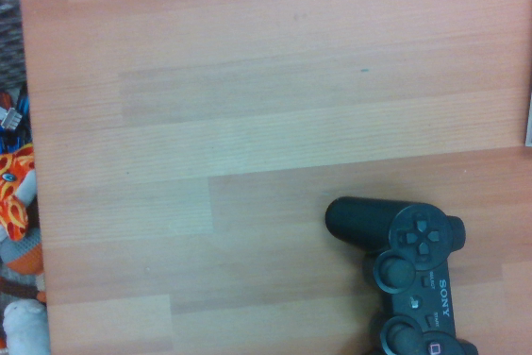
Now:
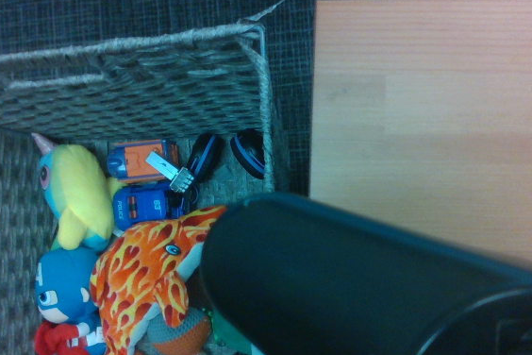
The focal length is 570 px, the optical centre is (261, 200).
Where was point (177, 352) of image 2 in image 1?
[28, 267]
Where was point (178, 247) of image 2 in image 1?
[14, 175]
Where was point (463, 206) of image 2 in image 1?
[124, 45]
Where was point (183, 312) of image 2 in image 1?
[23, 226]
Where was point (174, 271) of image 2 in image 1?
[12, 195]
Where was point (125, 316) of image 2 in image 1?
out of view
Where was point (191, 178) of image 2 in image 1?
[20, 117]
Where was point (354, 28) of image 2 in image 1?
out of view
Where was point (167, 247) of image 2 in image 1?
[3, 176]
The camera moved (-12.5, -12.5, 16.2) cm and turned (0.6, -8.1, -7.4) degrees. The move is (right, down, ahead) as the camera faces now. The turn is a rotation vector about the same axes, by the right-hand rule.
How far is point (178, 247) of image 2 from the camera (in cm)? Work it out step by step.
Same point in image 1: (14, 175)
Lens distortion: small
Without the rotation = (14, 175) rotated by (-0.6, 8.1, 7.4) degrees = (109, 157)
Parallax in y = 157 - 247 = -90 px
Pixels from centre = 157 - 200 = -43 px
Depth = (focal length * move down - pixels from centre * move ahead) / parallax = (570 * (-12.5) - (-43) * 16.2) / (-90) = (-7125 - (-696.6)) / (-90) = -6428.4 / (-90) = 71.4 cm
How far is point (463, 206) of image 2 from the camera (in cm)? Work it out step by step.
Same point in image 1: (124, 45)
Lens distortion: small
Without the rotation = (124, 45) rotated by (-0.6, 8.1, 7.4) degrees = (227, 44)
Parallax in x = 227 - 463 = -236 px
Pixels from centre = 227 - 261 = -34 px
Depth = (focal length * move right - pixels from centre * move ahead) / parallax = (570 * (-12.5) - (-34) * 16.2) / (-236) = (-7125 - (-550.8)) / (-236) = -6574.2 / (-236) = 27.9 cm
